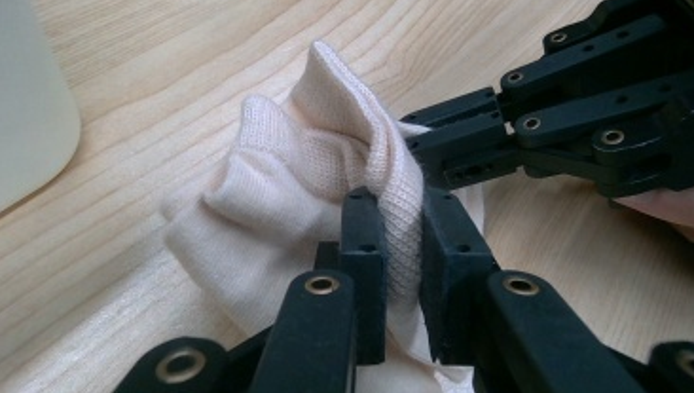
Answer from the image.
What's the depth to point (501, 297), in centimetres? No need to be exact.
6 cm
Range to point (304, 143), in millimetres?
97 mm
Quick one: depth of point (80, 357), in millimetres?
113 mm
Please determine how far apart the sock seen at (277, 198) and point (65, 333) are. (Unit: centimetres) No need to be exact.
8 cm
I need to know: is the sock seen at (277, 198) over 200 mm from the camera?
nope
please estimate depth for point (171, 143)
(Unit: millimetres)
149 mm
